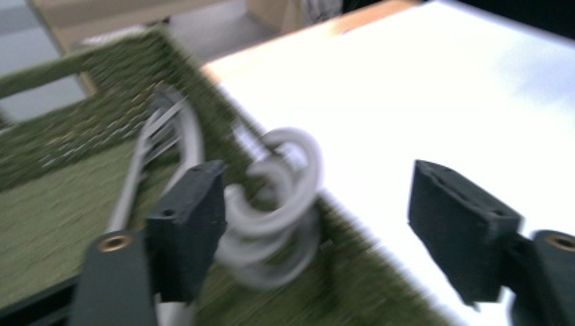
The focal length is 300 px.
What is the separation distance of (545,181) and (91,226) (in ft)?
1.537

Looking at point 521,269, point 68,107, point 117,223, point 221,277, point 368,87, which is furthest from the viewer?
point 368,87

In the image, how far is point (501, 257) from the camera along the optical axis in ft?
0.227

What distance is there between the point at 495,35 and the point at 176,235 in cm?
67.5

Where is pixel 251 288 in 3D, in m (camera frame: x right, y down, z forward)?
(-0.030, 0.103, 0.241)

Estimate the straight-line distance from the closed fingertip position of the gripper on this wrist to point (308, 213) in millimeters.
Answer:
60

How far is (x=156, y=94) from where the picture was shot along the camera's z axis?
34.5 centimetres

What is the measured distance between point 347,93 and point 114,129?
30.6cm

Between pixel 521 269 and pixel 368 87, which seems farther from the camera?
pixel 368 87

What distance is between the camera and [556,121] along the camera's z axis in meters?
0.381

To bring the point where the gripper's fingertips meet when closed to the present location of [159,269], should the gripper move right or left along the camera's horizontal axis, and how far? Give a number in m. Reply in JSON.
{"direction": "left", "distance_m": 0.041}

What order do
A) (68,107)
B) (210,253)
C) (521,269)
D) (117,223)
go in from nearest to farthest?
(521,269) → (210,253) → (117,223) → (68,107)

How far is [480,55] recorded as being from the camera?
49.6cm

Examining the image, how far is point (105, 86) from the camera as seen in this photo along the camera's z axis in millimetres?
309

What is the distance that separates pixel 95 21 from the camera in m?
1.143

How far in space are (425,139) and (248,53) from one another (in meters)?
0.332

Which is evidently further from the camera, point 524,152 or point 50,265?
point 524,152

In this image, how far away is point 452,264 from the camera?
0.264 feet

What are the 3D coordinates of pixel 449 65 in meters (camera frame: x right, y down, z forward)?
(0.262, -0.158, 0.474)

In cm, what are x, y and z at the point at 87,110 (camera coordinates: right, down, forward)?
(-21.4, -5.6, 31.2)

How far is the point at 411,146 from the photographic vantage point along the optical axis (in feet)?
1.156

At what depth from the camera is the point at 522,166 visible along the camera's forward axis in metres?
0.330

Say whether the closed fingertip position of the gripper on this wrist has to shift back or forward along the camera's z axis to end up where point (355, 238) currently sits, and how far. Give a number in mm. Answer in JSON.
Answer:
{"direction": "forward", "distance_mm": 30}

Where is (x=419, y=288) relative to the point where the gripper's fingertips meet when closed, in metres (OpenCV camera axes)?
(0.048, 0.047, 0.013)

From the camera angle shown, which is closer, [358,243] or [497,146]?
[358,243]

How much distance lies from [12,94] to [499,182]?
48.9 centimetres

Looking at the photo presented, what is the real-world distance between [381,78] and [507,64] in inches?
8.55
